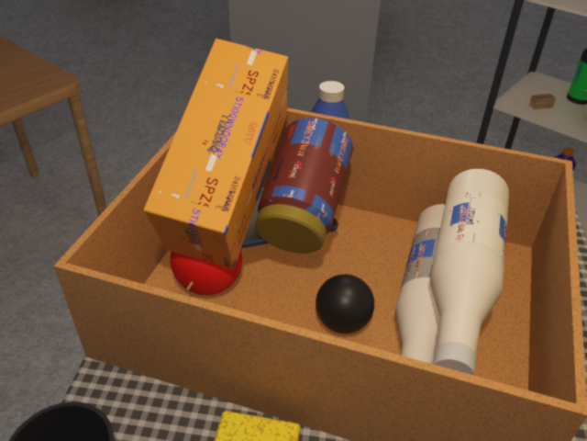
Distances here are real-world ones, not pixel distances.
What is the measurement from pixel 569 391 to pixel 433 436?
0.104 meters

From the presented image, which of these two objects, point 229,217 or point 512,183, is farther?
point 512,183

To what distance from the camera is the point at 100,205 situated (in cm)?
158.4

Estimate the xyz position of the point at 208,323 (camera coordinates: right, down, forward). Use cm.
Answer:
(-6.5, 7.9, 44.0)

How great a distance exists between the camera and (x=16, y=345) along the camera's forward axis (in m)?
1.342

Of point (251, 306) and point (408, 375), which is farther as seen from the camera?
point (251, 306)

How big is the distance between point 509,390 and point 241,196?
24.6cm

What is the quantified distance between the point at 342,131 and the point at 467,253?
0.571 ft

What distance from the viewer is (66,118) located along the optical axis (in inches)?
82.71

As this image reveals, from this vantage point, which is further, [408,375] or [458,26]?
[458,26]

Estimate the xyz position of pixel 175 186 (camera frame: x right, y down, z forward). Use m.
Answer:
(-0.094, -0.027, 0.460)

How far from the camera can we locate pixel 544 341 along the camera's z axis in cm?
49.9

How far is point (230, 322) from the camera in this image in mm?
430

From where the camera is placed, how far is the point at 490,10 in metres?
2.988

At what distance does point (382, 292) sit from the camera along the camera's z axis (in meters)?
0.602

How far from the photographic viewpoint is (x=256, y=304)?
0.586m

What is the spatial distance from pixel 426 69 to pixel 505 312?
6.724ft
